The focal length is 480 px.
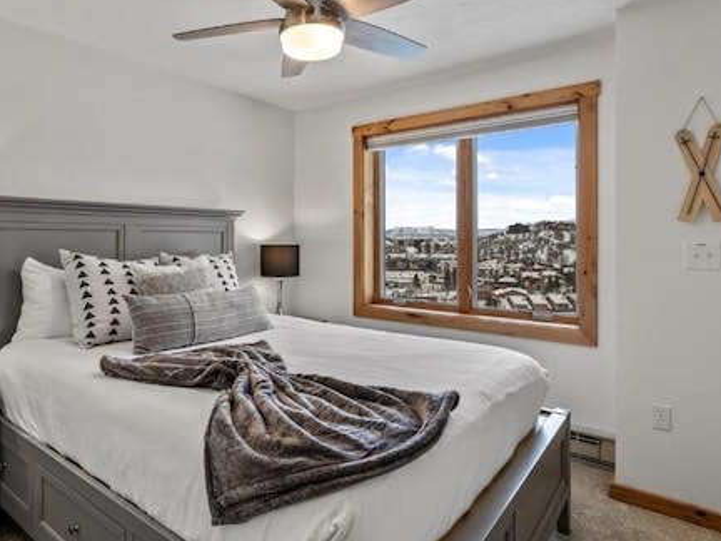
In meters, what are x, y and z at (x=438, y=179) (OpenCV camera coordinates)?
(0.56, -0.70, 3.76)

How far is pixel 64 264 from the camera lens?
2.28 metres

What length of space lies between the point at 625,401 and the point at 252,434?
7.12ft

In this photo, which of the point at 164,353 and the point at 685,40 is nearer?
the point at 164,353

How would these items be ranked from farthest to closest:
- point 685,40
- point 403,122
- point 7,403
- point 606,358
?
1. point 403,122
2. point 606,358
3. point 685,40
4. point 7,403

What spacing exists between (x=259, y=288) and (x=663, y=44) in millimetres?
3015

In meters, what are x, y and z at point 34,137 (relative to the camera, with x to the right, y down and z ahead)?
(-1.83, -0.74, 2.43)

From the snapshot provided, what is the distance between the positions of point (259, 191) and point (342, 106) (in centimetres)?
101

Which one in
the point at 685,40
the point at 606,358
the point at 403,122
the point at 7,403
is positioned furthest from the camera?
the point at 403,122

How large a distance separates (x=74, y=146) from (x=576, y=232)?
3.12m

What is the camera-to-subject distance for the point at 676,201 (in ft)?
8.24

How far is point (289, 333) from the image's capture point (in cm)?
259

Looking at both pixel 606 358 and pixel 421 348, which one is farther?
pixel 606 358

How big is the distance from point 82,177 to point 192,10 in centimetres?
120

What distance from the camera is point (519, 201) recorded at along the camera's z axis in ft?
11.4

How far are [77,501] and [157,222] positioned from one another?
1.86 metres

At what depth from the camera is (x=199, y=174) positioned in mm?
3428

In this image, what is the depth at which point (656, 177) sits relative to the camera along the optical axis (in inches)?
100

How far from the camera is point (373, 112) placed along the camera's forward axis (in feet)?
12.7

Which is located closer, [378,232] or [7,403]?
[7,403]

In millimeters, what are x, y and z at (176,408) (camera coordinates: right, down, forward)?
(-561, 415, 1408)

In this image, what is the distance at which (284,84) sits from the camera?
352cm

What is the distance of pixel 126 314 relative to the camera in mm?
2290
